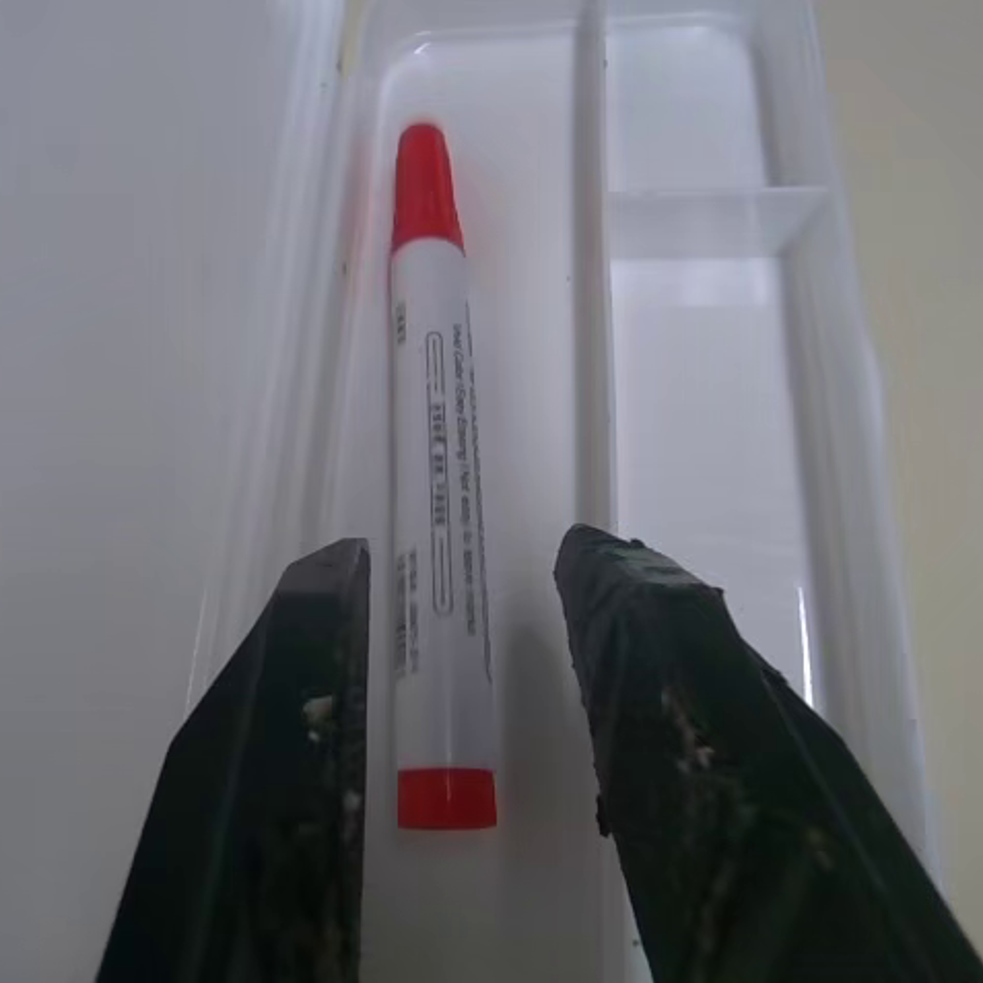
The real-world width of the red marker at (x=442, y=623) is close to 1.3 cm.
The red marker at (x=442, y=623) is at a depth of 12.0 cm.
